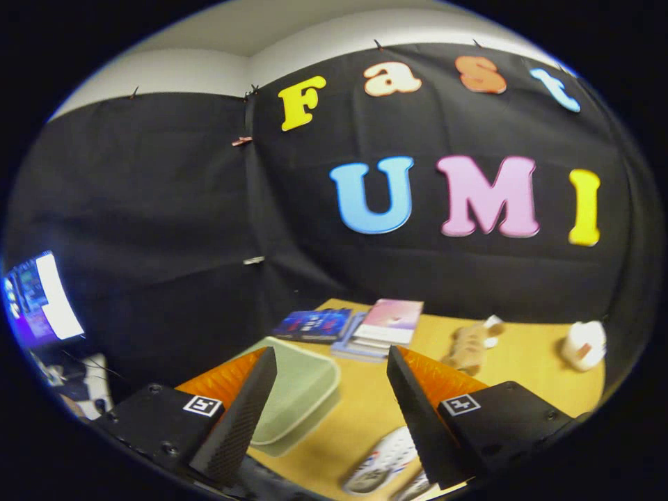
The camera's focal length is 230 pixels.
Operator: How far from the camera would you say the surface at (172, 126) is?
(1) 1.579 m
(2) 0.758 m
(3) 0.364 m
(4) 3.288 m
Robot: 2
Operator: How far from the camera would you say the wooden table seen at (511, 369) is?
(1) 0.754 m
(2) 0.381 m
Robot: 2
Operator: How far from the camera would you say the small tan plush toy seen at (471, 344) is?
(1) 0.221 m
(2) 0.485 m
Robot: 2
